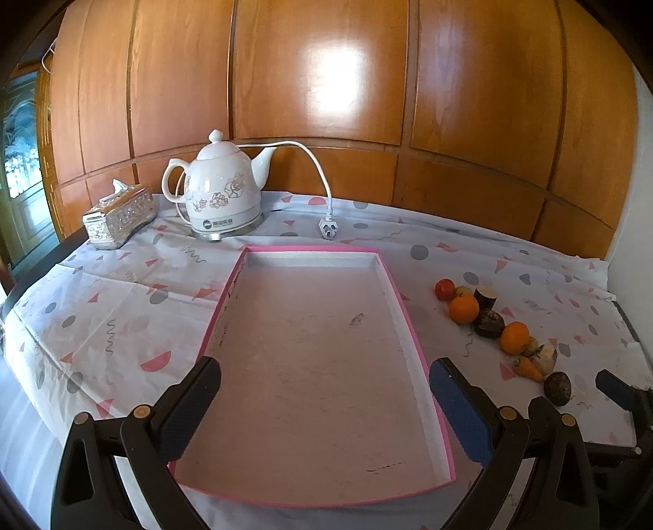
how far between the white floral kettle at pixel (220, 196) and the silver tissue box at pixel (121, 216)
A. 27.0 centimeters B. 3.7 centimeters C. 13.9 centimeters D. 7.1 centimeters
A
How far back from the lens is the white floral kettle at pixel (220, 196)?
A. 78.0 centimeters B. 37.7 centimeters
B
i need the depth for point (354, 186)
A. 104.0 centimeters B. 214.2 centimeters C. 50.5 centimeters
C
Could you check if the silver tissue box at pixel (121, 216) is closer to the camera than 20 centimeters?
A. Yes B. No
B
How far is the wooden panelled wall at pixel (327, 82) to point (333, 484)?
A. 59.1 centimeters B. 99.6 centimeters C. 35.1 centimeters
A
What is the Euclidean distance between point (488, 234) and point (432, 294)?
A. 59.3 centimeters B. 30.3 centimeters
B
